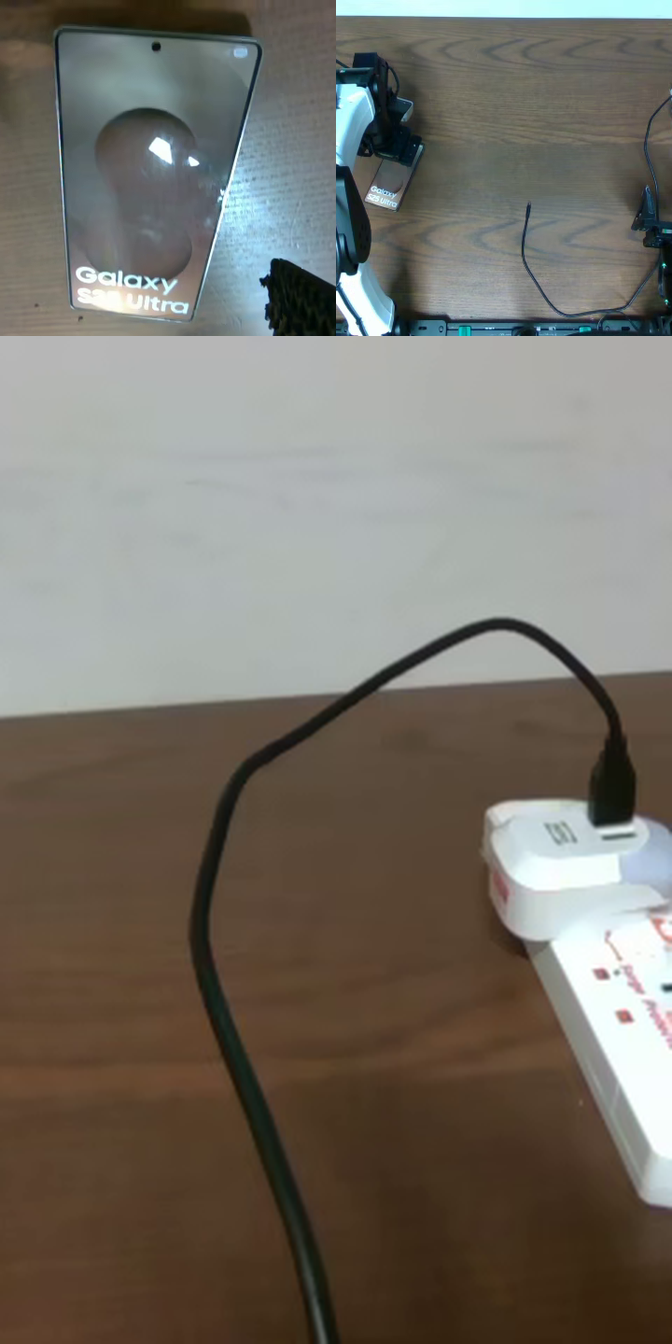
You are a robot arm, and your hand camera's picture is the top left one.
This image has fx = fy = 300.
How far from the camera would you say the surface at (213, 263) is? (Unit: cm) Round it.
18 centimeters
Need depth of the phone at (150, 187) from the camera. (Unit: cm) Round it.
14 centimeters
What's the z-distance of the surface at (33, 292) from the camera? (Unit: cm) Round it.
19 centimeters
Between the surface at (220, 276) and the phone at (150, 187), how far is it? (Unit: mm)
81 millimeters
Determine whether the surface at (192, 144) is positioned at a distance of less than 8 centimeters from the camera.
No
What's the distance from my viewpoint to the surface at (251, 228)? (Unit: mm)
171 millimeters
